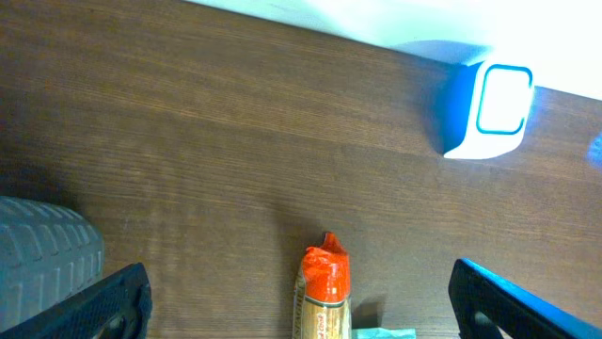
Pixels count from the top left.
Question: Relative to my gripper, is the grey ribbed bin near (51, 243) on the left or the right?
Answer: left

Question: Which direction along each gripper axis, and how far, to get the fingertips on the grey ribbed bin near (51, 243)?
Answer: left by 19.1 cm, down by 7.9 cm, forward by 11.1 cm

